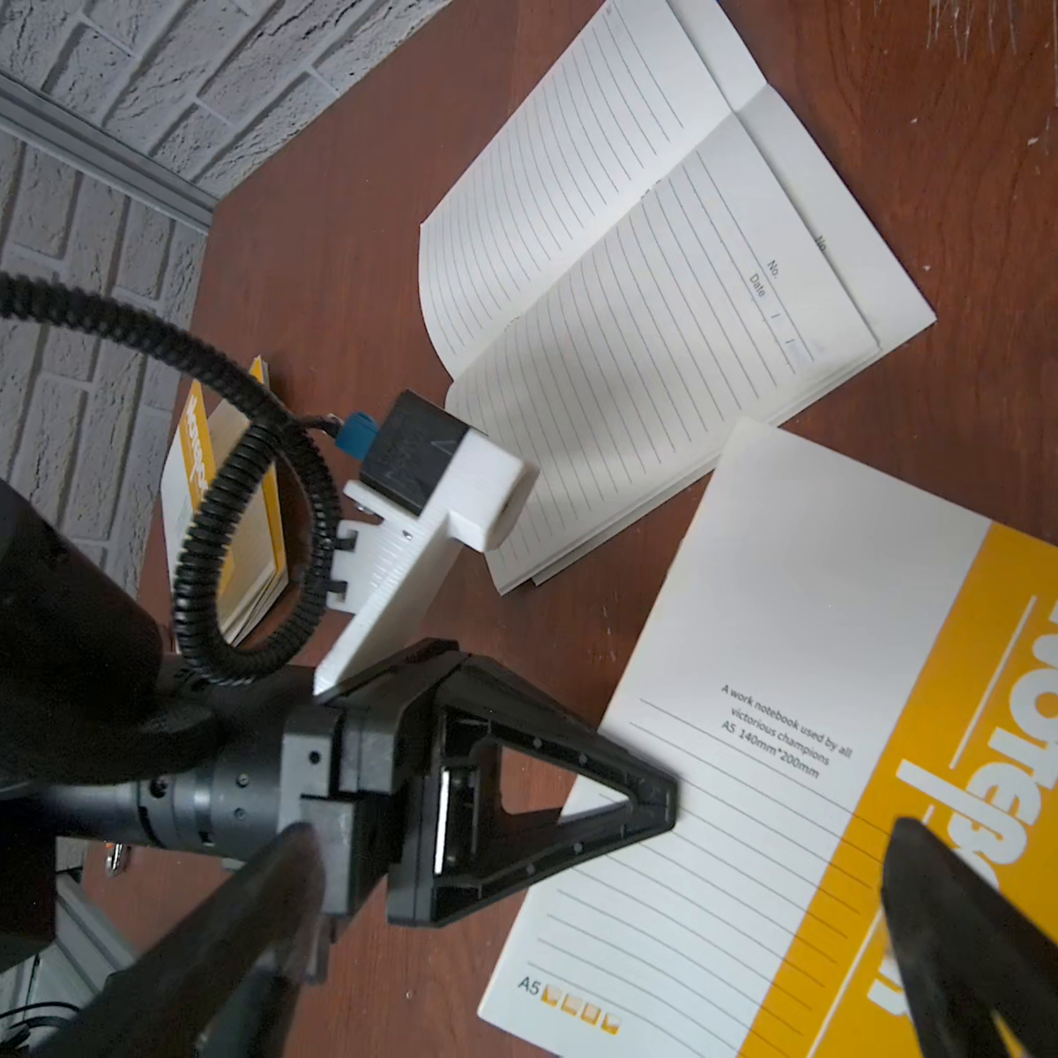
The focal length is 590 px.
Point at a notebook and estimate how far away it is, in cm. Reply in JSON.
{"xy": [661, 277], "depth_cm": 27.3}
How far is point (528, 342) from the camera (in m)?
0.31
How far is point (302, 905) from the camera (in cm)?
8.9
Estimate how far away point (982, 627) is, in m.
0.18
